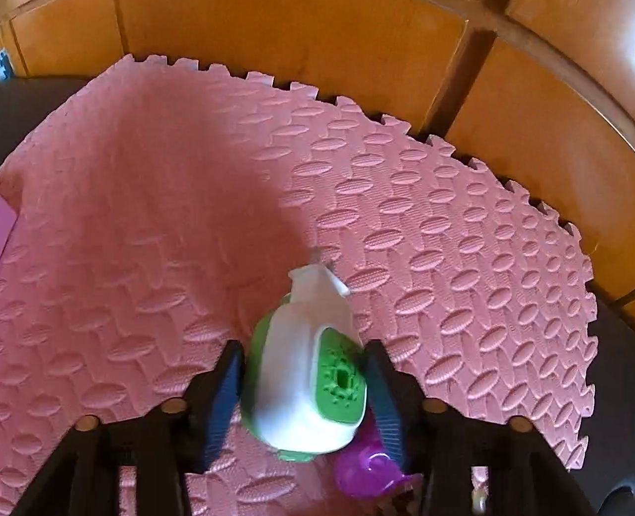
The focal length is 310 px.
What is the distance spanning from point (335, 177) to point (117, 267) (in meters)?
0.15

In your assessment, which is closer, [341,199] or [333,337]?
[333,337]

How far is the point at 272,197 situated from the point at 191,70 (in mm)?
193

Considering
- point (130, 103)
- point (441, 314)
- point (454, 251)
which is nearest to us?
point (441, 314)

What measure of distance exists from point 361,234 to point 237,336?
96 mm

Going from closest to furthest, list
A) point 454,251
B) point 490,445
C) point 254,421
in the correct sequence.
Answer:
point 490,445
point 254,421
point 454,251

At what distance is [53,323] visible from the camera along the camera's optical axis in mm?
126

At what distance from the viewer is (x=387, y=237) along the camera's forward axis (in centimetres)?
19.0

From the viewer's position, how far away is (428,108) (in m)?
0.24

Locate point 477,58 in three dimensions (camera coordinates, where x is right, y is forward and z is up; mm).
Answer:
(129, 181, 159)

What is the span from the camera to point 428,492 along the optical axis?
4.6 cm

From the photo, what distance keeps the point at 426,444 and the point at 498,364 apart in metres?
0.13

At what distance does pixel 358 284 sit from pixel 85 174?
0.21 meters

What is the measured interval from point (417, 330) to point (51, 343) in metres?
0.21

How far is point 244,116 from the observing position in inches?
8.75

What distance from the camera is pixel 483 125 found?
0.741ft

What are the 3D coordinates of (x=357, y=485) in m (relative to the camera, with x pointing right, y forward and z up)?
(0.019, 0.106, -0.099)

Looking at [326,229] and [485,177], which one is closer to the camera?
[326,229]

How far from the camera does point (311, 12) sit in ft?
0.64

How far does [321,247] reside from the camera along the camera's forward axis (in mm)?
179

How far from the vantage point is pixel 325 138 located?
22.4 centimetres

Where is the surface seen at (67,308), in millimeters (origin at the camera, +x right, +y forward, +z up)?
(-145, 132, -29)

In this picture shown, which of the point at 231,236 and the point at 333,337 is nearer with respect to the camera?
the point at 333,337
